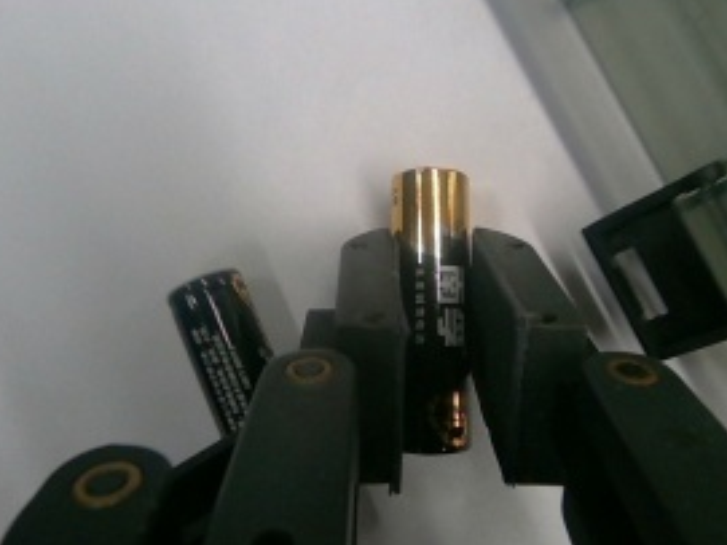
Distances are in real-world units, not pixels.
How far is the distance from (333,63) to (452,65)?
0.025 m

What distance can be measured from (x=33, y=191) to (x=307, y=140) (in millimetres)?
57

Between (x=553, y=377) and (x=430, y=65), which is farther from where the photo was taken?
(x=430, y=65)

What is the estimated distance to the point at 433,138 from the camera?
0.120 meters

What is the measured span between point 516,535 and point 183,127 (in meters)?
0.104

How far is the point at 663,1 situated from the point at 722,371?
0.070 meters

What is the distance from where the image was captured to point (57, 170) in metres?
0.120

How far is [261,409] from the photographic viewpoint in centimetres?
6.5

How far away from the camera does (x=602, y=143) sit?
11.9 centimetres

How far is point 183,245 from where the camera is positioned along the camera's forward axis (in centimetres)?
11.8

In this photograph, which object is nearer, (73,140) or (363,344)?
(363,344)

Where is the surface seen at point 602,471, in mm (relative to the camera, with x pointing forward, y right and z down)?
(64, 26, 22)

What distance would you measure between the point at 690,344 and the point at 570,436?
3.8 centimetres

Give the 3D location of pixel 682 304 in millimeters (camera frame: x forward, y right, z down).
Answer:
(96, 53, 5)

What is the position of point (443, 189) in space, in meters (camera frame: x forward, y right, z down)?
(0.090, 0.013, -0.013)

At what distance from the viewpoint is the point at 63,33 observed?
12.4 cm

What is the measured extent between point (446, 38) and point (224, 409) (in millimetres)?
87

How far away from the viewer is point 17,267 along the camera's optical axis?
0.387 feet

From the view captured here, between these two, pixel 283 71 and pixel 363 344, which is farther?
pixel 283 71

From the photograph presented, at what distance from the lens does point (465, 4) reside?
4.86 inches

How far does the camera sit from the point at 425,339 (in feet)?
0.298
